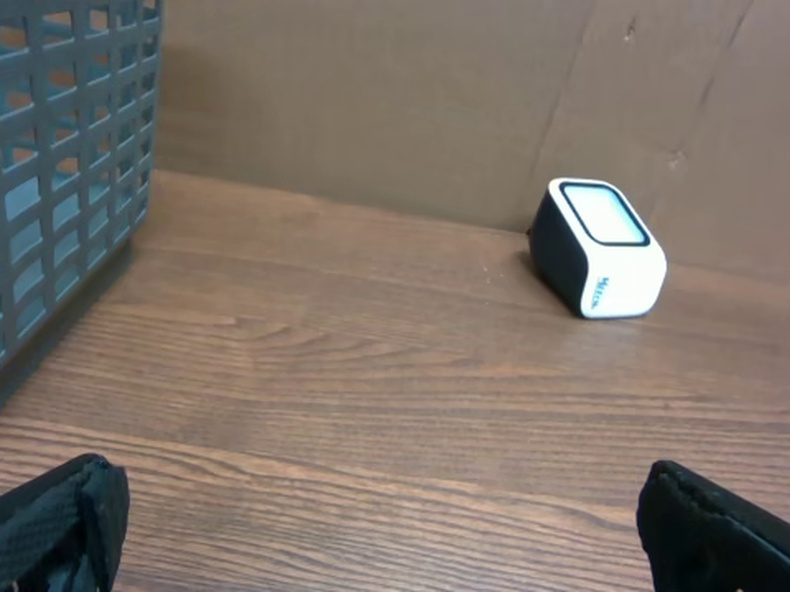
Question: How far in front of the end effector tip, along its axis, is the grey basket at column 66, row 212?
Answer: approximately 21.7 cm

Question: Does the grey basket at column 66, row 212 lie on the left-hand or right-hand side of the gripper?
Answer: left

